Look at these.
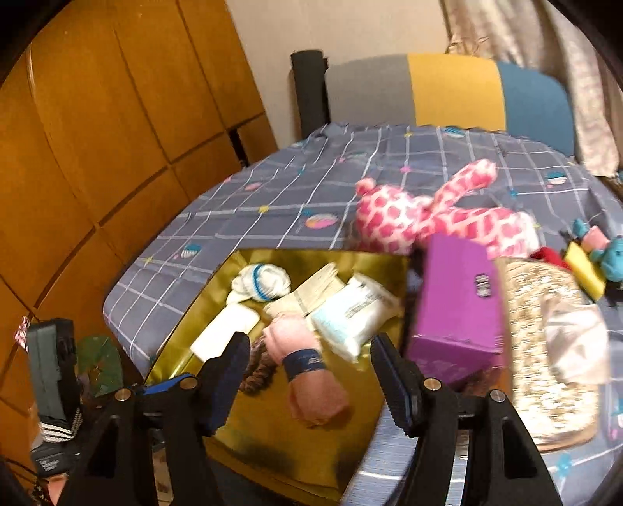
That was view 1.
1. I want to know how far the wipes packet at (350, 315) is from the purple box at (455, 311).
~13.7 cm
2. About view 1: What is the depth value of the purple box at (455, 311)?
~13.1 cm
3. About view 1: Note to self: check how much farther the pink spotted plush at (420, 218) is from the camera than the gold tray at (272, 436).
~5.4 cm
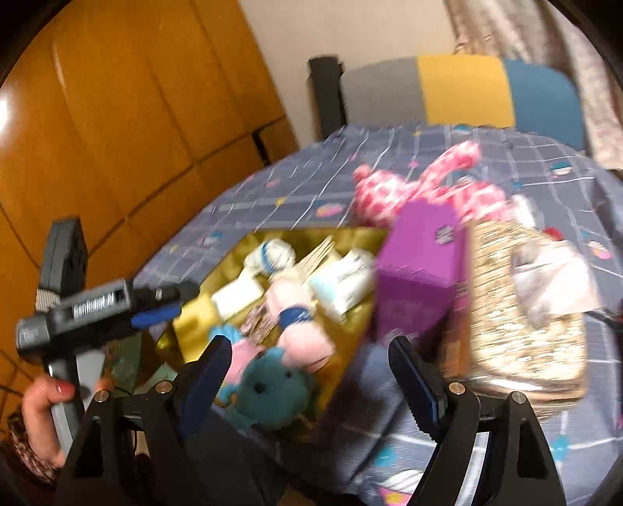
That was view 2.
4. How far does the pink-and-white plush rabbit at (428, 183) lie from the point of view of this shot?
~26.8 cm
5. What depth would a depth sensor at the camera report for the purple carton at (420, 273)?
~14.8 cm
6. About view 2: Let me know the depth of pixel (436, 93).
~63.5 cm
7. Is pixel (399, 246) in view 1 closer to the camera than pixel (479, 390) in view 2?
nope
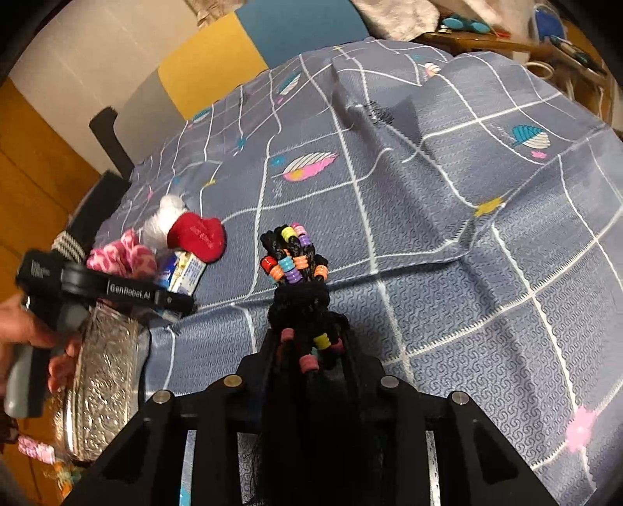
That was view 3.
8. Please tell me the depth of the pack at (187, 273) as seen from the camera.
~22.8 cm
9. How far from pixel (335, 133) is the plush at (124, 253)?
~33.5 cm
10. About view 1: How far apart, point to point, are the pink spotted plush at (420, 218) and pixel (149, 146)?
~94.1 cm
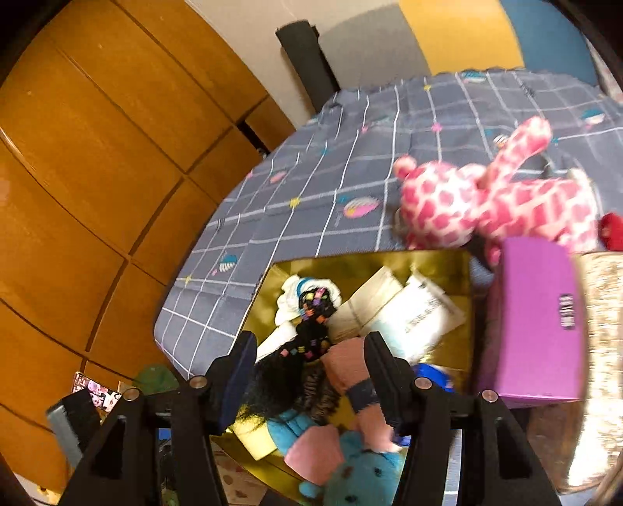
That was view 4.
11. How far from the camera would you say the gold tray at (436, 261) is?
~22.8 cm
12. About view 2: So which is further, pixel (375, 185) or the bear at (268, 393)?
pixel (375, 185)
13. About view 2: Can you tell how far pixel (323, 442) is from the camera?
~18.6 cm
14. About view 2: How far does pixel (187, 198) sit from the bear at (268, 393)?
~95.0 cm
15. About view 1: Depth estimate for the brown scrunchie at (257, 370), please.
~25.1 cm
